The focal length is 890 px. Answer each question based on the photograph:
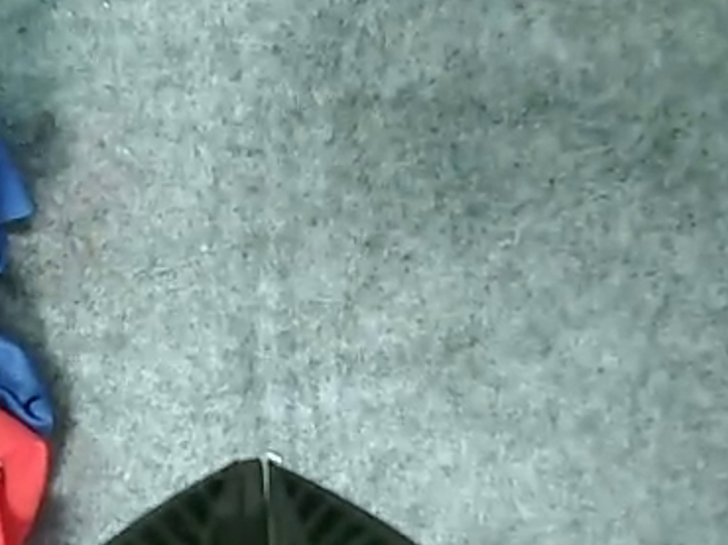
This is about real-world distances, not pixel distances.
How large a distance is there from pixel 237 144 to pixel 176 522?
8.5 centimetres

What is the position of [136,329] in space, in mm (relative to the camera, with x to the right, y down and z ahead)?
(-47, 12, 182)

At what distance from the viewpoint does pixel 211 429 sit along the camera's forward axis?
0.612 feet

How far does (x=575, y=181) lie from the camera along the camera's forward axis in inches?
6.92

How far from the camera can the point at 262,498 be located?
122 mm

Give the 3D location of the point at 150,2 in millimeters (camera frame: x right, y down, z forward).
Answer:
(-40, -51, 170)

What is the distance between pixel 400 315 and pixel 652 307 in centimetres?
5.0

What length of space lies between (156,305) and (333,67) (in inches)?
2.34

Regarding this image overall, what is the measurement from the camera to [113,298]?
18.1 centimetres

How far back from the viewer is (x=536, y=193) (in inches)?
6.94

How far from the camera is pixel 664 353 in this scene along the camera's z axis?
182 millimetres

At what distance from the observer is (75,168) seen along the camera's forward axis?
176mm

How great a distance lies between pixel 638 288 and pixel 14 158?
127mm

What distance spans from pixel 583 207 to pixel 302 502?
0.290 feet

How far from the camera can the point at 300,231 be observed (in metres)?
0.178

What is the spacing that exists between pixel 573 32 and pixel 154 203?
8.6 cm

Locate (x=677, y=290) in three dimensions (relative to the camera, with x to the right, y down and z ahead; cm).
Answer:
(6.2, 0.4, 18.0)

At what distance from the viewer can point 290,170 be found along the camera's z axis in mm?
176
